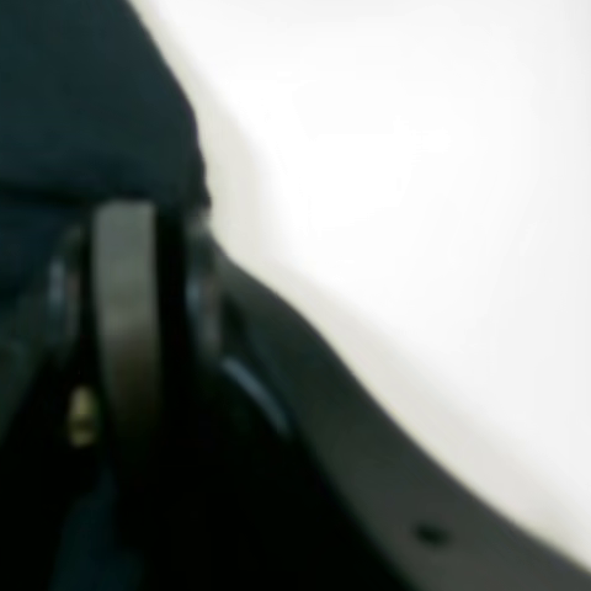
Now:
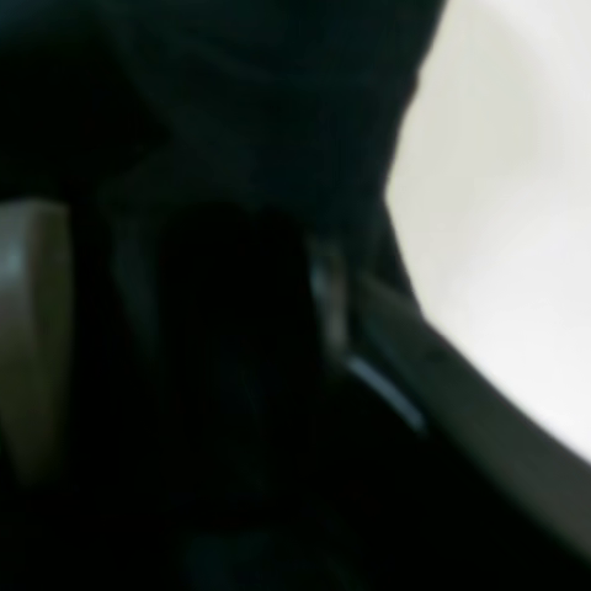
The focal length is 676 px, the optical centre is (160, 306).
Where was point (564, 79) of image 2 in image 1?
out of view
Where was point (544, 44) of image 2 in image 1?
out of view
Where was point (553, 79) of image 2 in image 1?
out of view
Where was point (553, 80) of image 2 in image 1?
out of view
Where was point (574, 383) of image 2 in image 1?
out of view
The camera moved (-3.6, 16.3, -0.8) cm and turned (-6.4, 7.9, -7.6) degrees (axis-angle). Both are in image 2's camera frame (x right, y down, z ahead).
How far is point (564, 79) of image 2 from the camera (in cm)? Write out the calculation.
In image 1: out of view, so can't triangulate
Depth ≈ 12.5 cm
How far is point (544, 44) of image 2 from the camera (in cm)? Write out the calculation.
In image 1: out of view, so can't triangulate
Depth ≈ 12.6 cm
